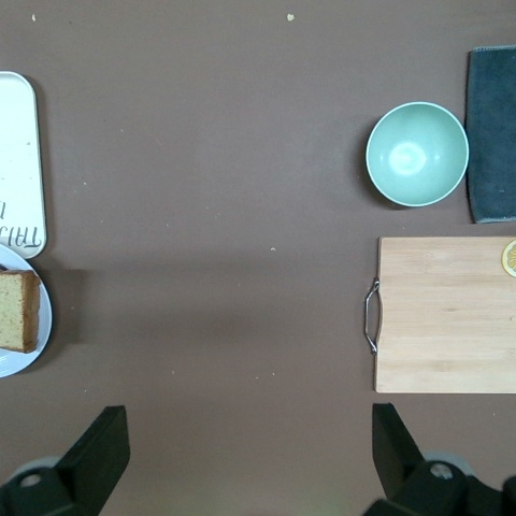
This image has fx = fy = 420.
Measured across, the round mint-green bowl at (418, 149) comes to 13.1 centimetres.
Seen from the camera, the wooden cutting board at (461, 321) lies at a depth of 61.1 centimetres.
From the wooden cutting board at (461, 321) to the dark grey cloth at (511, 80) it is 34.5 centimetres.
